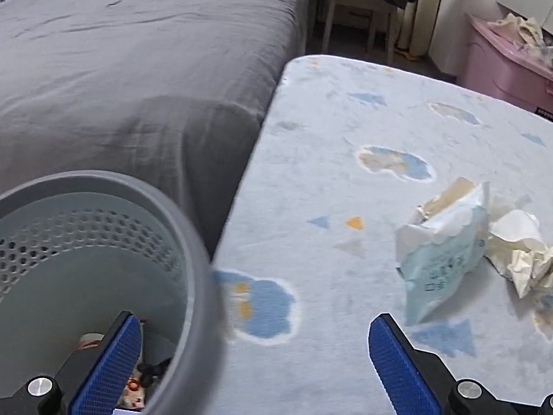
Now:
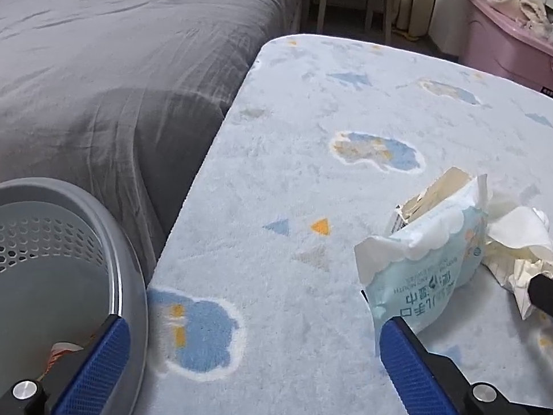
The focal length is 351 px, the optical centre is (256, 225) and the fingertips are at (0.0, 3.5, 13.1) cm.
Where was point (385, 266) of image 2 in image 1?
[415, 248]
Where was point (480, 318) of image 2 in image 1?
[485, 299]
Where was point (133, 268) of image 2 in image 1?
[203, 252]
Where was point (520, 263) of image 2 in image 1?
[516, 253]
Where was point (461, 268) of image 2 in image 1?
[471, 255]
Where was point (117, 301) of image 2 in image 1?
[191, 280]
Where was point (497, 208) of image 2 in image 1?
[497, 210]
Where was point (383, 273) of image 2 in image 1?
[413, 254]
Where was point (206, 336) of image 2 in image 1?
[268, 308]
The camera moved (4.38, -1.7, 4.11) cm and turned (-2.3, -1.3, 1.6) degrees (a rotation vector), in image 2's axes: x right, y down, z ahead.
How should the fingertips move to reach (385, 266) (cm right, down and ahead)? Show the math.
Same point in image 1: (415, 248)
Lens distortion: too large to triangulate
Depth by eye ≈ 16.8 cm
Right of the camera ≈ 6.5 cm
Down from the camera ≈ 2.1 cm
From the fingertips = (right, down, depth) - fingertips = (6.5, 2.1, 16.8) - (0.0, 3.5, 13.1) = (6.5, -1.4, 3.7) cm
Between the fingers? no
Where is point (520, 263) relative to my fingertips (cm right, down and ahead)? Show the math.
Same point in image 1: (516, 253)
Lens distortion: too large to triangulate
Depth by eye ≈ 17.9 cm
Right of the camera ≈ 17.2 cm
Down from the camera ≈ 2.5 cm
From the fingertips = (right, down, depth) - fingertips = (17.2, 2.5, 17.9) - (0.0, 3.5, 13.1) = (17.2, -1.0, 4.8) cm
Between the fingers? no
